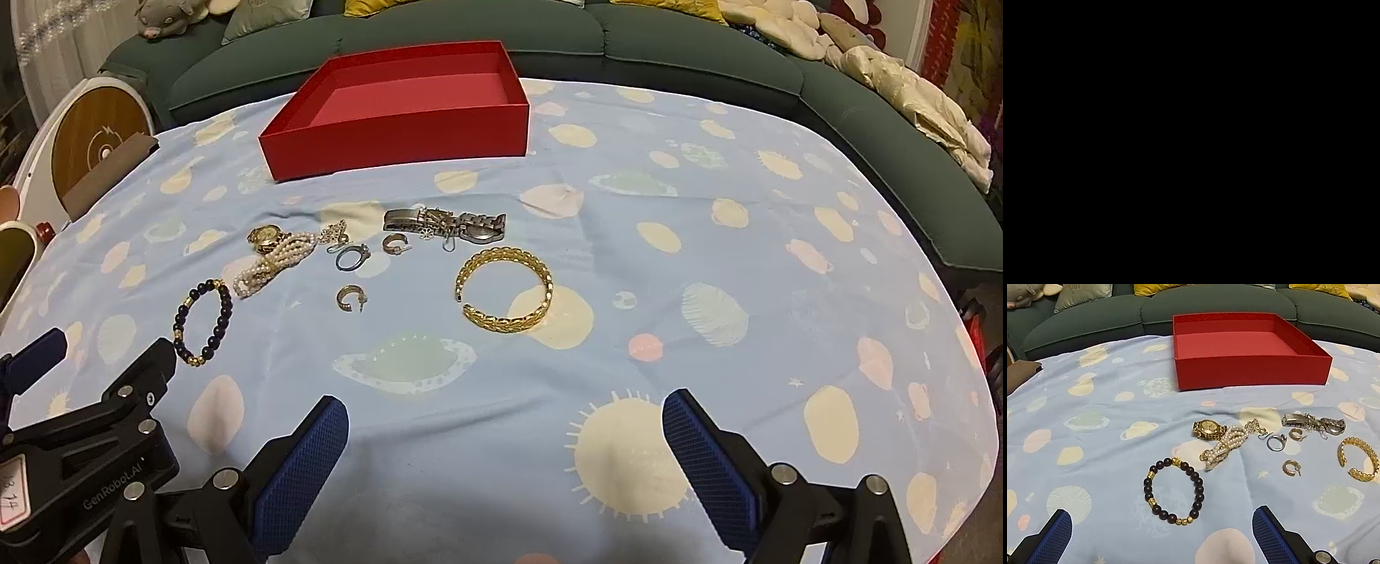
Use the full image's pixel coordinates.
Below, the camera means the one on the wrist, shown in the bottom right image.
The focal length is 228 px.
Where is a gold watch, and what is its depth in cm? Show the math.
Position in the image: (1208, 429)
Opposite edges: (1193, 426), (1224, 433)
Apparent span = √((1224 - 1193)² + (433 - 426)²) = 32 px
Actual span ≈ 3.4 cm
Distance from the camera = focal length · actual span / apparent span = 228 · 3.4 / 32 = 24.2 cm
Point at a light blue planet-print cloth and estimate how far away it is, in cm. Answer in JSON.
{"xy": [1088, 458], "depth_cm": 24.6}
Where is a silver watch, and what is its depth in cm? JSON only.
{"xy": [1314, 423], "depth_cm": 23.0}
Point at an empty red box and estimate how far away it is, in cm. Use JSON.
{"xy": [1250, 368], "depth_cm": 27.6}
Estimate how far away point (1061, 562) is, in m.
0.166
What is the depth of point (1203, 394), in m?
0.298
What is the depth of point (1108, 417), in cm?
29.6
